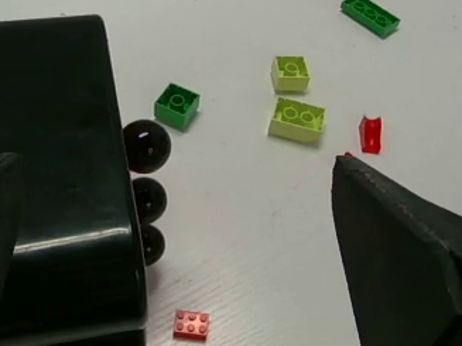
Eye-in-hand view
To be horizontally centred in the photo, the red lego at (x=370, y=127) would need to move left.
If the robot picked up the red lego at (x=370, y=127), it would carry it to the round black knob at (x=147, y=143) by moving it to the left in the frame.
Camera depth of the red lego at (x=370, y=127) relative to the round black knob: farther.
